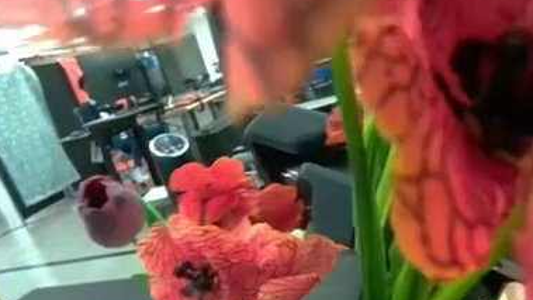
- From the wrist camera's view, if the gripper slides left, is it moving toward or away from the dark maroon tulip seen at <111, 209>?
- Toward
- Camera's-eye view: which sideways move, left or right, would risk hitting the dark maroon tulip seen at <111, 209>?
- Left
